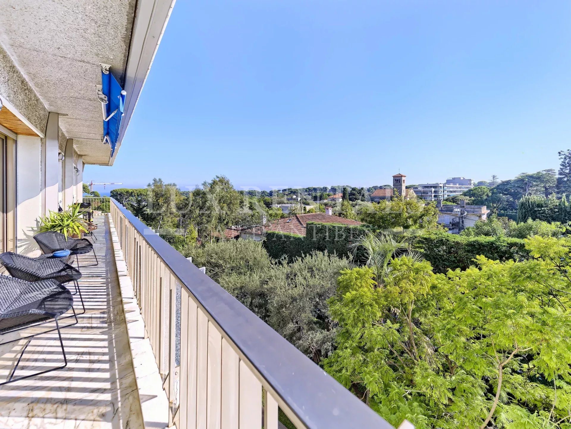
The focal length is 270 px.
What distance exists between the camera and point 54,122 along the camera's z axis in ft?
14.6

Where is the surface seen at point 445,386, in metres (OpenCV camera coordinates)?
(1.89, 2.03, 3.14)

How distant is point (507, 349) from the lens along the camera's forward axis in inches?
128

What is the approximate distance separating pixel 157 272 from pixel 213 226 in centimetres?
1690

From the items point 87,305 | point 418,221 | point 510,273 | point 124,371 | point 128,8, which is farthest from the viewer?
point 418,221

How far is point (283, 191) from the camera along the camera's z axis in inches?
1372

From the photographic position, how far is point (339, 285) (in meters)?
5.22

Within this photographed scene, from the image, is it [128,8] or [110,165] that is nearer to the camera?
[128,8]

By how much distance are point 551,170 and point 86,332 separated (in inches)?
1684

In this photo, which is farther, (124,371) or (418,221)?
(418,221)

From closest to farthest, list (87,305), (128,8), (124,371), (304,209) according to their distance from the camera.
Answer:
(124,371) < (128,8) < (87,305) < (304,209)

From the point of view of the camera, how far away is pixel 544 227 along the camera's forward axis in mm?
6180

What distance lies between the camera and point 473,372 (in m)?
3.25

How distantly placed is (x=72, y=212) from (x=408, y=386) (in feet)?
21.0

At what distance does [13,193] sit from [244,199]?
1621cm

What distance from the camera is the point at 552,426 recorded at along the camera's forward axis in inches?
94.5

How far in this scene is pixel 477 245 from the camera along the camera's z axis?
8.72m

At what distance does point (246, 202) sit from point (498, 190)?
28.2m

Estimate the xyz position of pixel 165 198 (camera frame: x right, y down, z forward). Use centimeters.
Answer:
(-819, -108, 1814)

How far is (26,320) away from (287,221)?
1634 cm

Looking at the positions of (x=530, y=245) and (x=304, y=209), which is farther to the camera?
(x=304, y=209)

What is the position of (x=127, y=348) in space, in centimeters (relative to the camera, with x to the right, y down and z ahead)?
(-114, 96, 192)

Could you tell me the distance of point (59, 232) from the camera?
12.7 ft
